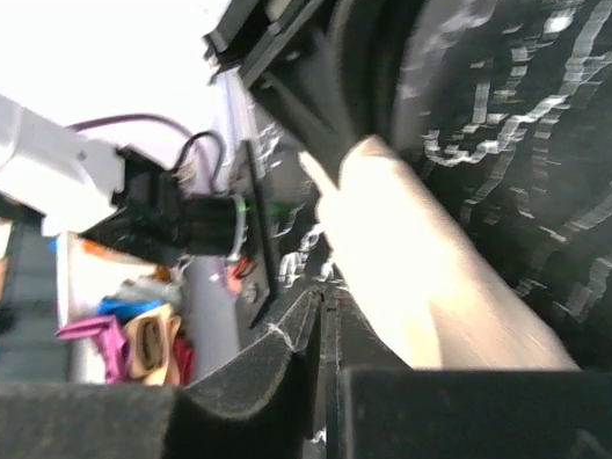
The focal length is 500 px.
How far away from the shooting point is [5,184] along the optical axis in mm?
376

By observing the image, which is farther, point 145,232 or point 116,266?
point 116,266

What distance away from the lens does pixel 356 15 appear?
18.5 cm

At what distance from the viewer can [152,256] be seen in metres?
0.463

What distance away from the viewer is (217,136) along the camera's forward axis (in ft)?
2.264

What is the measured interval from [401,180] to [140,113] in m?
0.597

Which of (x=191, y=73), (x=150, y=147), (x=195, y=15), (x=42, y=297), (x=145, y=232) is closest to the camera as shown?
(x=145, y=232)

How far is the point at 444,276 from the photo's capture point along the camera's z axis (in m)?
0.182

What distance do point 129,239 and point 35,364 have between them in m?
1.857

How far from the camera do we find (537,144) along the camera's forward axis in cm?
18.6

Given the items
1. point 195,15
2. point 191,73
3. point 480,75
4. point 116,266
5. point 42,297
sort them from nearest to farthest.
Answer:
1. point 480,75
2. point 195,15
3. point 191,73
4. point 116,266
5. point 42,297

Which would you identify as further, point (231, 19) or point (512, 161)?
point (231, 19)

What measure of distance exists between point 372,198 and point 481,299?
7.3cm

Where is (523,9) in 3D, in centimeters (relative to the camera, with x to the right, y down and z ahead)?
(8.9, -9.0, 19.9)

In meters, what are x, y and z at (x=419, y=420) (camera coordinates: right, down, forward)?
(0.007, 0.012, 0.031)

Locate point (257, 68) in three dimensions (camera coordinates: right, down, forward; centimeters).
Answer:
(-2.2, -7.4, 23.5)

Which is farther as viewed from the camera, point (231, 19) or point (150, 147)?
point (150, 147)

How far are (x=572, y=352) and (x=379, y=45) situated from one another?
0.142 metres

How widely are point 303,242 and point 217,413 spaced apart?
0.345 metres

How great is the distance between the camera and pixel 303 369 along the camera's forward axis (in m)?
0.096

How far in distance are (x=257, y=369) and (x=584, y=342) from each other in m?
0.127

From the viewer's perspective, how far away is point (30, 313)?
2.158 m

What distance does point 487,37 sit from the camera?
0.218 m
